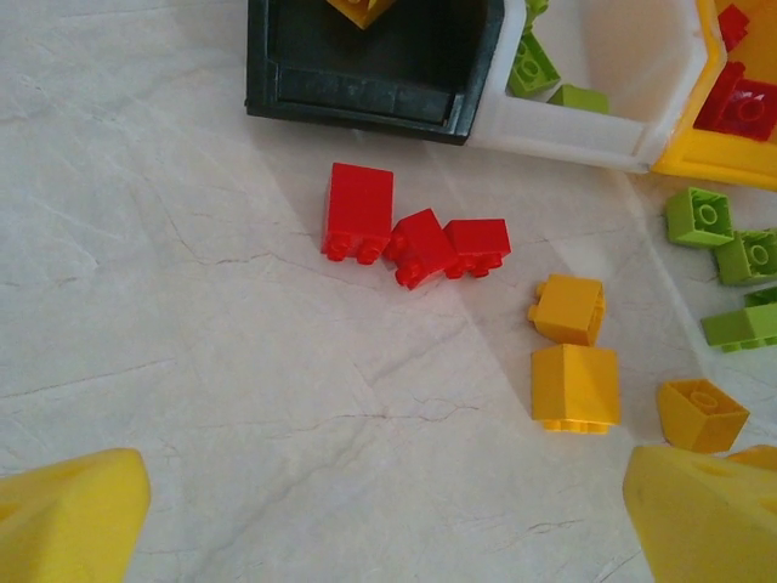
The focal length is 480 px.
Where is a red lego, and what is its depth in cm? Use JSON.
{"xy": [359, 199], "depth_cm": 23.7}
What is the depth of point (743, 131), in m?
0.30
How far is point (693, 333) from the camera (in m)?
0.30
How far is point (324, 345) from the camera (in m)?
0.25
